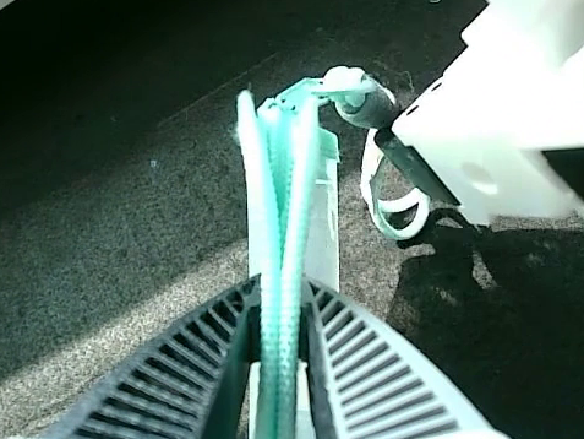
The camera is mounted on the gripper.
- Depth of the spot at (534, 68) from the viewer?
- 4.6 in
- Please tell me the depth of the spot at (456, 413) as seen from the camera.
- 3.5 in
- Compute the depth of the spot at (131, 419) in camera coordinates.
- 3.5 in
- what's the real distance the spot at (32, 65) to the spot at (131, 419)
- 12.4 in
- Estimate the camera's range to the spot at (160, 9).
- 13.4 in
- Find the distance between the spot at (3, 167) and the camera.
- 12.8 in
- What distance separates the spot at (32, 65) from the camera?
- 13.6 in
